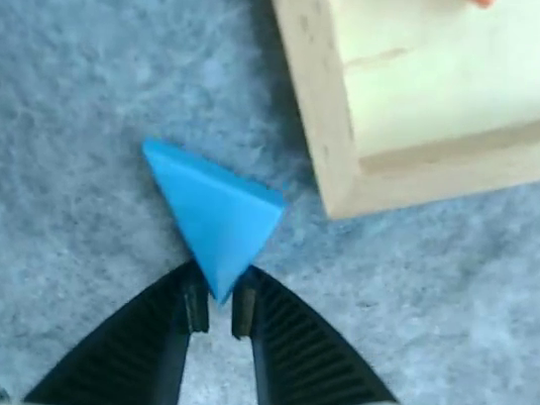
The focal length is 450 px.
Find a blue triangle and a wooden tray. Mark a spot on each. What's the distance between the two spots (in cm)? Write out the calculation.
Blue triangle: at (214, 211), depth ≈ 10.0 cm
Wooden tray: at (315, 100), depth ≈ 8.7 cm
Offset in the image plane ≈ 3.0 cm
Depth offset = 10.0 - 8.7 = 1.3 cm
Total distance = √(offset in the image plane² + depth offset²) = √(3.0² + 1.3²) = 3.3 cm
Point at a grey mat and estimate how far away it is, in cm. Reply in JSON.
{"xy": [32, 100], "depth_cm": 10.1}
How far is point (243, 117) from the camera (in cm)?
9.8
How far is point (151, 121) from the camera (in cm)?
10.1
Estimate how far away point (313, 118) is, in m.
0.09
